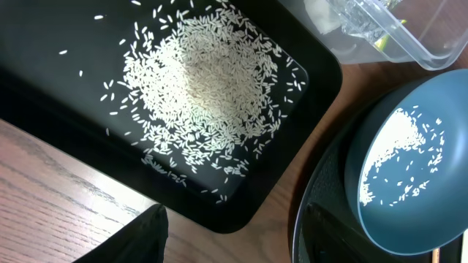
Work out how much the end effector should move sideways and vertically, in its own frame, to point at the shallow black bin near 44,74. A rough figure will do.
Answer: Left by 16 centimetres; up by 3 centimetres.
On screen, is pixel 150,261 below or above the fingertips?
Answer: Below.
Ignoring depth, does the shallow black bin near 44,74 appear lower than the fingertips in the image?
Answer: No.
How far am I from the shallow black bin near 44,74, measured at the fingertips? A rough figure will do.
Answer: 20 centimetres.
